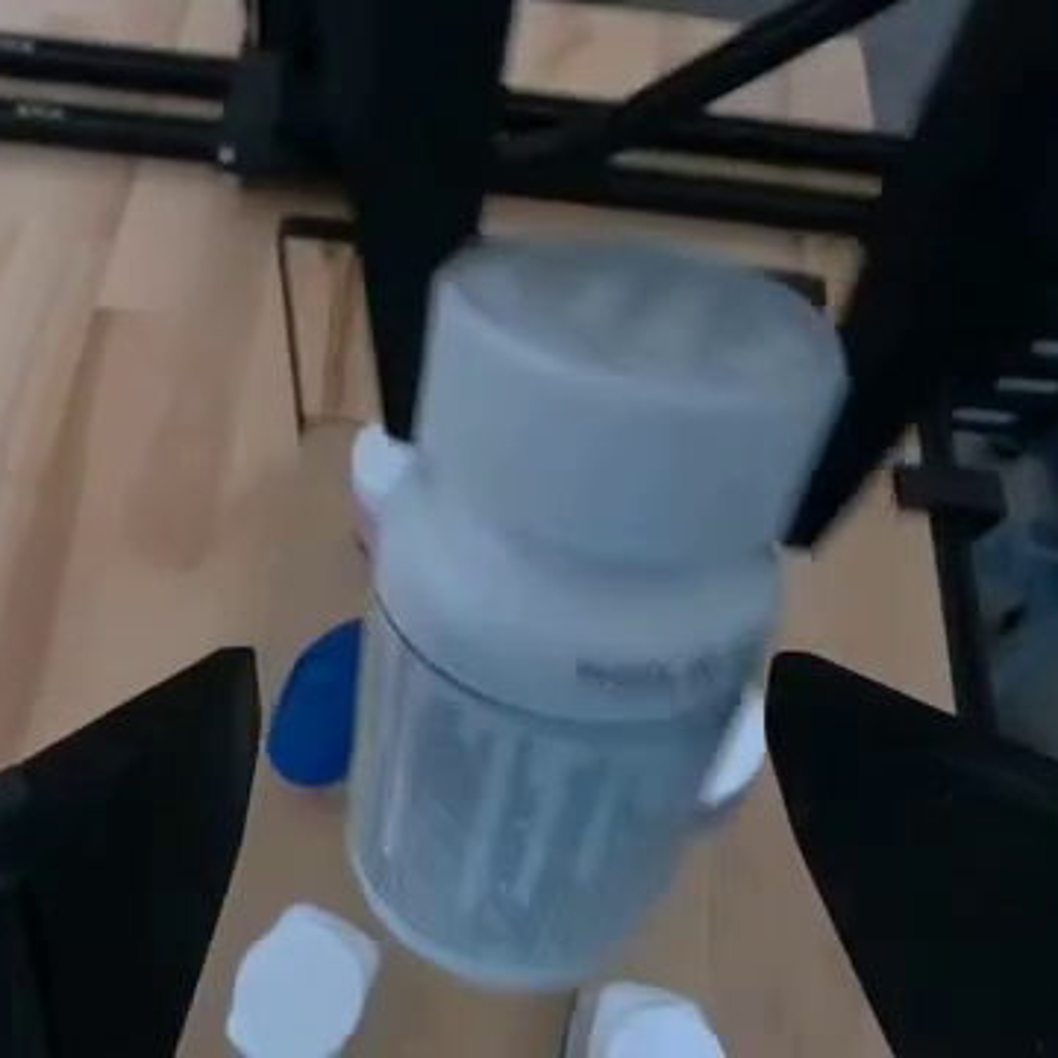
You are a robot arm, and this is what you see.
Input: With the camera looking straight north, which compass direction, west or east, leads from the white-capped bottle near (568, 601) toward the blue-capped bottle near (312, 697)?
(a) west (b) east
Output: (a)
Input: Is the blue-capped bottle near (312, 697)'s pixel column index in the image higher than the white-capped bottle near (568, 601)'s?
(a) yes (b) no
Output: (b)
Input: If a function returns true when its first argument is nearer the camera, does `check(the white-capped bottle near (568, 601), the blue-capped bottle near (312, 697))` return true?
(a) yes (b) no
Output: (a)
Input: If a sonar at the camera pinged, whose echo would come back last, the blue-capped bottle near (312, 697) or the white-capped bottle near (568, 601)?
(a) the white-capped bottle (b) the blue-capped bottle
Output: (b)
